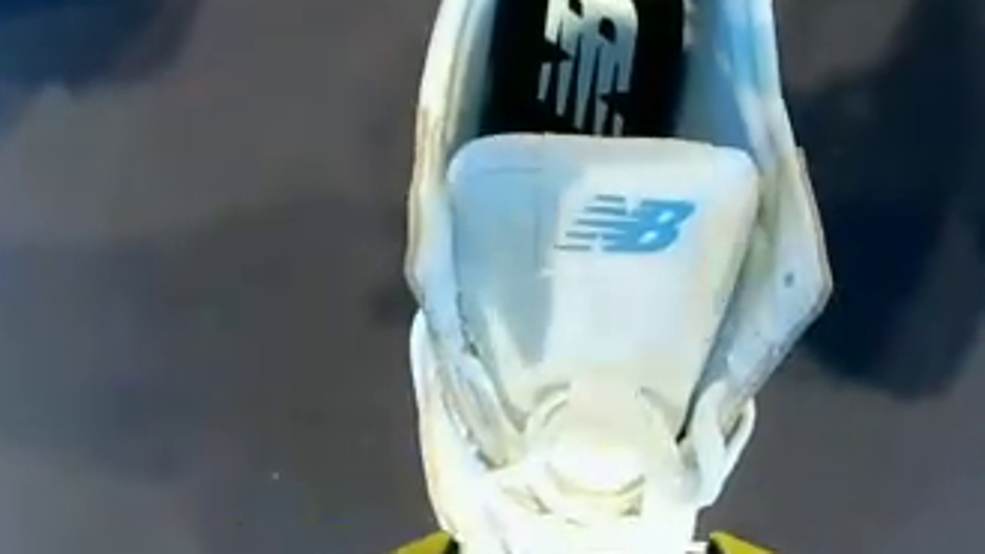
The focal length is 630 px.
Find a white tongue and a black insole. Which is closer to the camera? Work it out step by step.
White tongue: pixel (597, 247), depth ≈ 12.9 cm
Black insole: pixel (585, 52), depth ≈ 18.3 cm
Compare the depths: 12.9 < 18.3
Closer to the camera: white tongue
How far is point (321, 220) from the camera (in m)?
0.232
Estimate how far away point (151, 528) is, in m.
0.261
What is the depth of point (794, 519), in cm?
27.4
